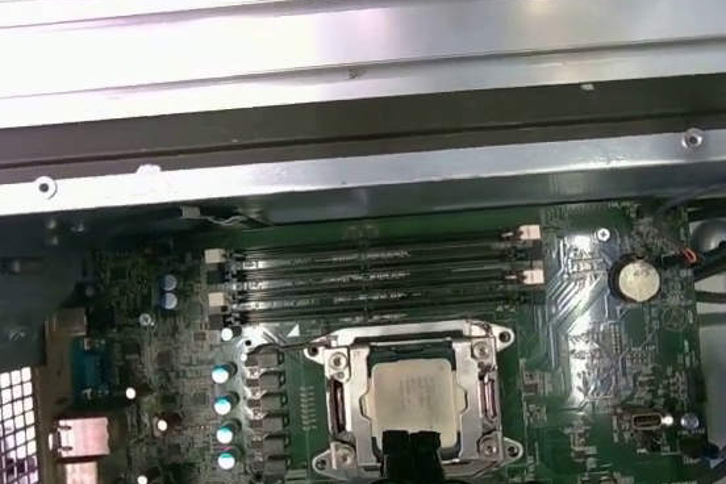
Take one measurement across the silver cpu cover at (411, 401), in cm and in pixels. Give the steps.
True size ≈ 8.1 cm
Opposite edges: (328, 406), (498, 396)
Apparent size = √((498 − 328)² + (406 − 396)²) = 170 px
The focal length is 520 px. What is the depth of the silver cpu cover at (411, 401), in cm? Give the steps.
Distance = focal length × true size ÷ apparent size = 520 × 8.1 ÷ 170 = 24.8 cm
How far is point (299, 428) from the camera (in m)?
0.256
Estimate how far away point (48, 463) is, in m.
0.225
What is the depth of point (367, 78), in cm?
29.0
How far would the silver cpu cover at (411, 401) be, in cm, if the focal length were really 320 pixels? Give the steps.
Distance = focal length × true size ÷ apparent size = 320 × 8.1 ÷ 170 = 15.2 cm
